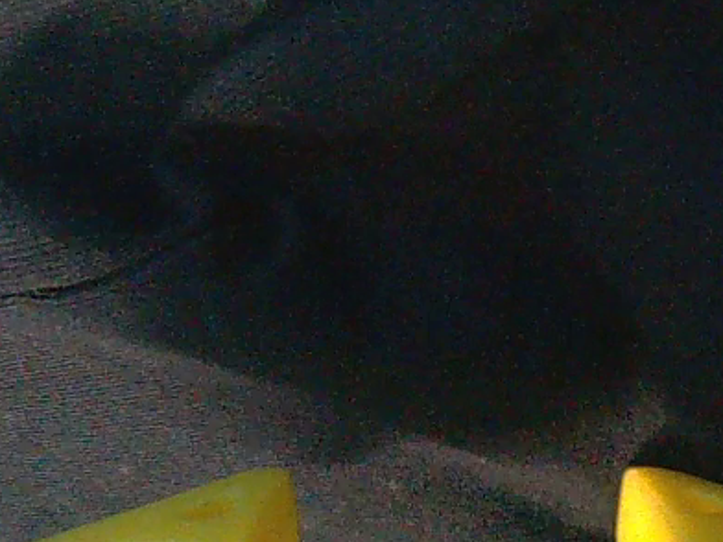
**Question:** Depth of the surface at (x=270, y=115) from the viewer? I need it in cm. Round it. Format: JSON
**Answer:** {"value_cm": 8}

**Question:** Identify the one closer to the camera: the surface at (x=522, y=520) or the surface at (x=432, y=118). Format: JSON
**Answer:** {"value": "surface at (x=432, y=118)"}

**Question:** Give me the range from the camera to the surface at (x=139, y=198). I need it in cm. Round it. Format: JSON
**Answer:** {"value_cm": 9}

**Question:** How much farther off is the surface at (x=115, y=281) than the surface at (x=574, y=185)? I need it in cm. Round it. Format: JSON
**Answer:** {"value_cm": 2}

**Question:** Depth to the surface at (x=576, y=382), please. I need it in cm. Round it. Format: JSON
**Answer:** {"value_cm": 8}

**Question:** What's the 3D distance the surface at (x=432, y=118) to the surface at (x=115, y=281)? I need it in cm. Round it. Format: JSON
**Answer:** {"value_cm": 5}

**Question:** Can you measure the surface at (x=576, y=382) to the surface at (x=522, y=520)? I need it in cm. Round it. Format: JSON
**Answer:** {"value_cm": 3}

